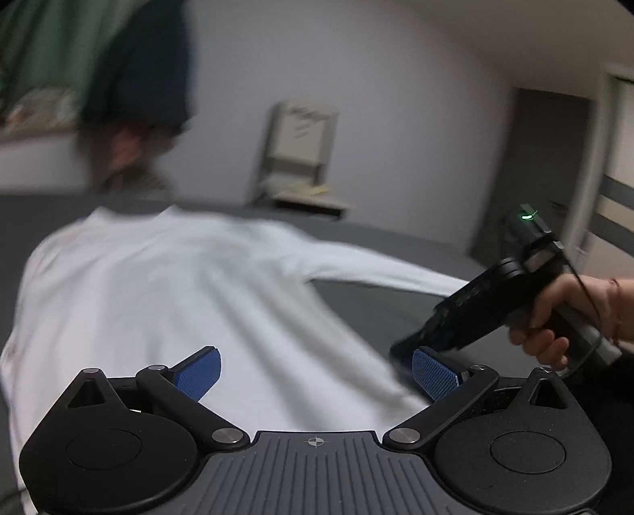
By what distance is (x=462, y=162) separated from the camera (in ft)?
7.78

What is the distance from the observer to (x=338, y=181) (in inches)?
80.10

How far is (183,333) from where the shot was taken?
24.5cm

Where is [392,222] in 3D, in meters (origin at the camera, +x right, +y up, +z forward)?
(0.589, 0.280, 2.313)

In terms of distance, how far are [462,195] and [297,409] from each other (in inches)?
108.42

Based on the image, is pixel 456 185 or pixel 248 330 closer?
pixel 248 330

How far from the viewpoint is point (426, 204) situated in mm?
2377

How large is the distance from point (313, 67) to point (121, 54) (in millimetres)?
1172

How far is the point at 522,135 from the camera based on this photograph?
2.26m

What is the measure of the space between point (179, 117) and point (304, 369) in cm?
148.3

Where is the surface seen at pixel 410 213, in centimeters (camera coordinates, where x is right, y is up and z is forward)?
(75.0, 35.9, 235.0)

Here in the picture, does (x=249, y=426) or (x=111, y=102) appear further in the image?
(x=111, y=102)

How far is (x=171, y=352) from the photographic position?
0.22 m

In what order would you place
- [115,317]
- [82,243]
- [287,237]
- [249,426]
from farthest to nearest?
[287,237], [82,243], [115,317], [249,426]

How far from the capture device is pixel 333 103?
1.82 m

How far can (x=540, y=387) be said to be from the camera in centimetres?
7.1

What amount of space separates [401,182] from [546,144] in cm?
153.4

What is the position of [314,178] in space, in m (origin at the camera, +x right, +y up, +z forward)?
(-0.016, 0.507, 1.916)

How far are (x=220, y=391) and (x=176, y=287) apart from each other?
15.4 centimetres

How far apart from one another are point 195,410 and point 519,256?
0.27 metres

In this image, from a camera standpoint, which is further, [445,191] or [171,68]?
[445,191]

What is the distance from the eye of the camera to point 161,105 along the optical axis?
1171 mm

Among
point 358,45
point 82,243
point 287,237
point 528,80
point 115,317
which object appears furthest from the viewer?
point 528,80
